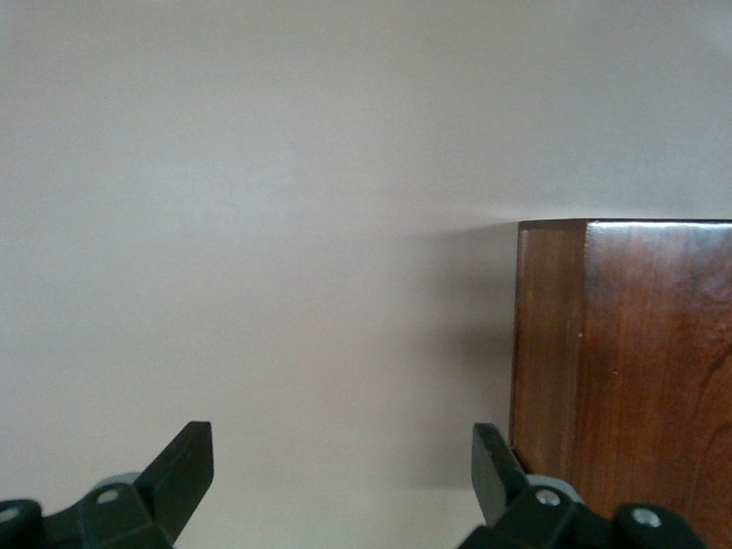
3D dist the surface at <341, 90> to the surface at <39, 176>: 456 mm
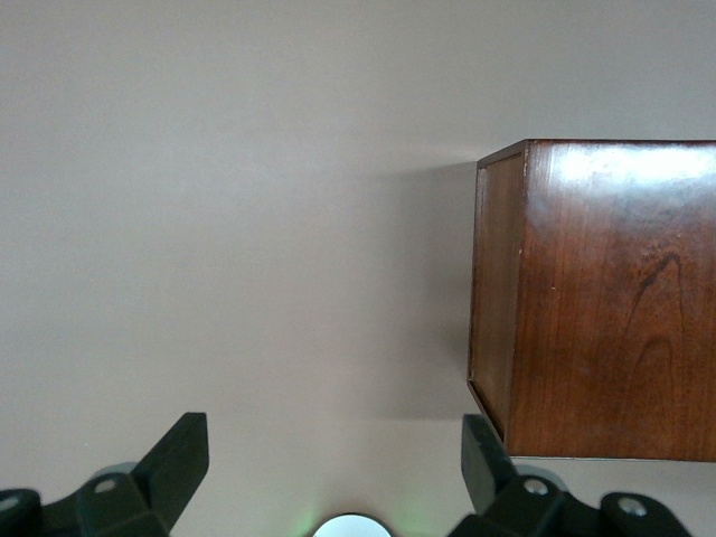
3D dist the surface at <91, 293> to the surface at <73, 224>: 111 mm
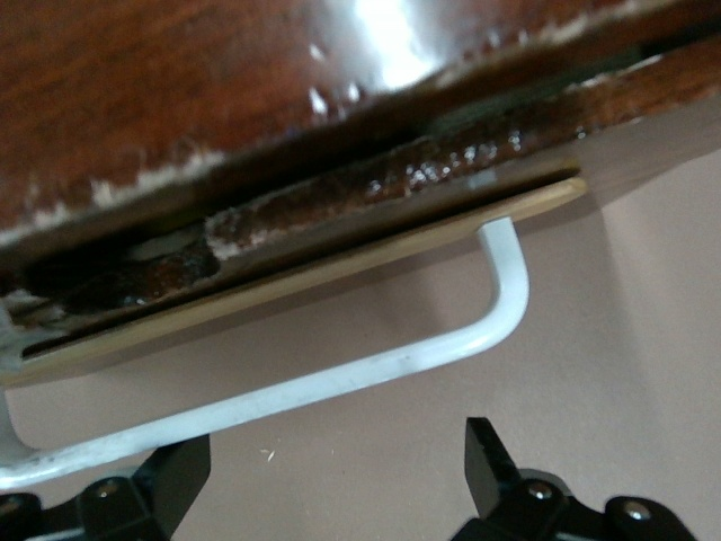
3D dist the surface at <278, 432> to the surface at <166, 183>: 230 mm
